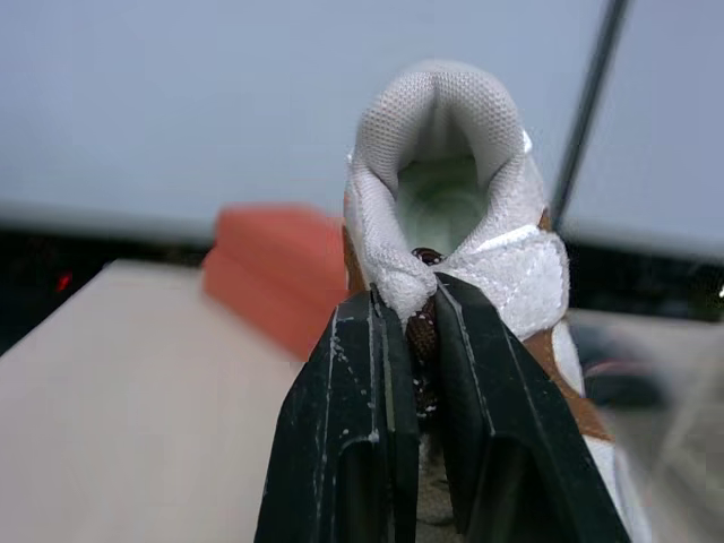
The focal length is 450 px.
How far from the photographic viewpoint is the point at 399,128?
10.4 cm

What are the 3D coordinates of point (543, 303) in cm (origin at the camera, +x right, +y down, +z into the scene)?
(3.9, 0.8, 9.7)

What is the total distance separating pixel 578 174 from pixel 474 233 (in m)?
0.79

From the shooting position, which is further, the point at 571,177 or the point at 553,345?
the point at 571,177

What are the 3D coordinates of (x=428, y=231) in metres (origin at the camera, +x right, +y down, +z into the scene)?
(0.017, -0.010, 0.124)

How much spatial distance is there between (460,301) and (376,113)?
5.0cm

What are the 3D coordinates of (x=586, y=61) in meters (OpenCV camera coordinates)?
(0.363, -0.339, 0.723)

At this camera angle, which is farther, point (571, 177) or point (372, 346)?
point (571, 177)

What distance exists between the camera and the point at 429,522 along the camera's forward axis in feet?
0.26

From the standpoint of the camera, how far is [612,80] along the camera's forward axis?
74.5cm

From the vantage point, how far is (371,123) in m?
0.10

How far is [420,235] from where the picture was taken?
12.3cm

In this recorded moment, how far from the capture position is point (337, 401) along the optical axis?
6.1 cm

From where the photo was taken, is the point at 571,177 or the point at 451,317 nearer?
the point at 451,317

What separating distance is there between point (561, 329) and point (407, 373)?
0.05 m

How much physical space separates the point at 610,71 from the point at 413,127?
0.81 metres

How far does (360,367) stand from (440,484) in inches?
1.25

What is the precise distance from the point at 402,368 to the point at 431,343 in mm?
18

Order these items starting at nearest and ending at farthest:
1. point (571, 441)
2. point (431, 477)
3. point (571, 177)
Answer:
point (571, 441), point (431, 477), point (571, 177)

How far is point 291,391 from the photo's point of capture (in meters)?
0.07

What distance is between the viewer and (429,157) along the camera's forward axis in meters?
0.12

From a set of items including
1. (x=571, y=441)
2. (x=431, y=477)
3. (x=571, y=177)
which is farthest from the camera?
(x=571, y=177)

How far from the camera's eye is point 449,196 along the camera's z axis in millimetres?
121
